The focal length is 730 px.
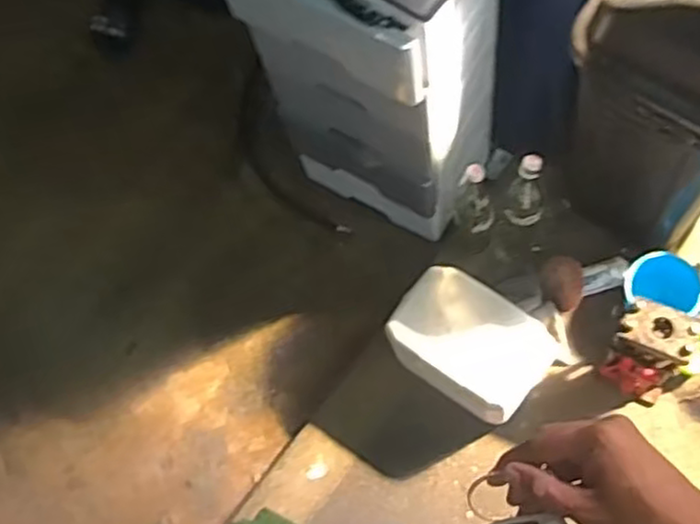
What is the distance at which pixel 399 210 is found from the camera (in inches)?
63.75

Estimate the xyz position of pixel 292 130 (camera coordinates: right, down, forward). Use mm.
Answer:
(-106, -261, 1570)

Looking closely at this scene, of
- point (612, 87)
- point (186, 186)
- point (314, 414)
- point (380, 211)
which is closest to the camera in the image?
point (612, 87)

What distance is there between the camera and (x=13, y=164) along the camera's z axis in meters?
2.05

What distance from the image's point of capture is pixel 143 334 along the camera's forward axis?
5.634ft

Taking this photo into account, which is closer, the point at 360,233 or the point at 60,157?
the point at 360,233

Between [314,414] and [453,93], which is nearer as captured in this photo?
[453,93]

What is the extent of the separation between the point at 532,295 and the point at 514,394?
24.5 centimetres

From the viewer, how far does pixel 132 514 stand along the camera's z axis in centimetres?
151.2

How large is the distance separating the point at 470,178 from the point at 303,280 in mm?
494

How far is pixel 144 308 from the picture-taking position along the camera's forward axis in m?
1.74

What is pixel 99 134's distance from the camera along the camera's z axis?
2.04 metres

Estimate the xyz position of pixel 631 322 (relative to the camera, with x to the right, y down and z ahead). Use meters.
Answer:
(0.500, 0.105, 1.239)

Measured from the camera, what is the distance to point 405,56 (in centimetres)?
108.2

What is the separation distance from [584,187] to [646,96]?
1.278 feet

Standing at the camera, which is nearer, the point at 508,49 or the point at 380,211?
the point at 508,49

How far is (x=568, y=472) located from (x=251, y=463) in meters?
1.13

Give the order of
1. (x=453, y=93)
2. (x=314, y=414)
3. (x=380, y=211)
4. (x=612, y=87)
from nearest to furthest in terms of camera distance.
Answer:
(x=612, y=87)
(x=453, y=93)
(x=314, y=414)
(x=380, y=211)

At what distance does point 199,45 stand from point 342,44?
2.906 ft

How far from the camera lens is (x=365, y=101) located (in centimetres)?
131.0

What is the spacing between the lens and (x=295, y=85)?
1398 millimetres

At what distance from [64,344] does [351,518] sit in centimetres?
76.5

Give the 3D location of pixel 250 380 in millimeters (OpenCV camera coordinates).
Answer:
(-201, 253, 1588)
